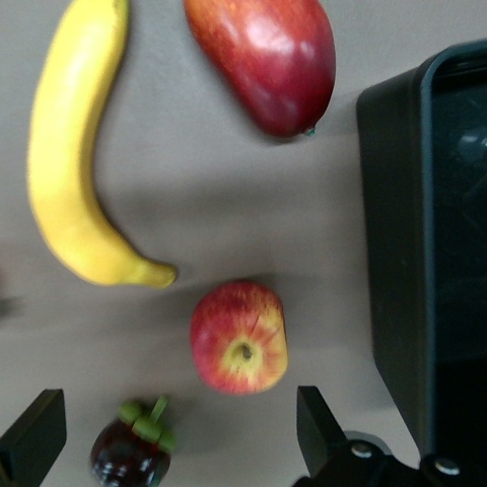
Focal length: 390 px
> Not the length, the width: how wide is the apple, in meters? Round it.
About 0.06m.
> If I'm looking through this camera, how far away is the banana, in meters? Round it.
About 0.23m.
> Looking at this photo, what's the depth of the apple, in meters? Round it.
About 0.24m.
